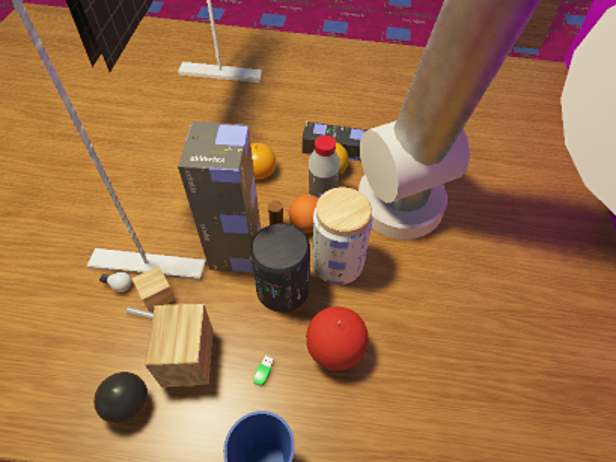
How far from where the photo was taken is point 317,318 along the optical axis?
0.581 m

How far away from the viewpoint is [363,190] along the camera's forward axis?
735mm

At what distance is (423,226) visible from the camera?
70.0 centimetres

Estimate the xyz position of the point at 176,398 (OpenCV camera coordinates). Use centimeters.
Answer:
(-15.7, 20.2, 58.5)

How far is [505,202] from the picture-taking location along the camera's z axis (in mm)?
769

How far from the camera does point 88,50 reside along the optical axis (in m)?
0.494

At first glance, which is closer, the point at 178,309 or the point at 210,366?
the point at 178,309

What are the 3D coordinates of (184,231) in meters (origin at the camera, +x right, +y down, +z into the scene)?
(-0.186, 0.000, 0.730)

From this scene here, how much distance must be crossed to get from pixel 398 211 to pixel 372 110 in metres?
0.274

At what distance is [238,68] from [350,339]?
624mm

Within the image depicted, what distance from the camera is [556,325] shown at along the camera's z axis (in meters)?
0.641

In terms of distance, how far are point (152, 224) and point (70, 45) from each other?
0.522 meters

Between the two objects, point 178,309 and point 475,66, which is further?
point 178,309

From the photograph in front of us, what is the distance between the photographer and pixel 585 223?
0.745 meters

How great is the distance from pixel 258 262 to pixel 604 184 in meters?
0.406

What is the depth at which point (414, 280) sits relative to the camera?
2.237 feet

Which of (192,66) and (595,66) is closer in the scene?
(595,66)
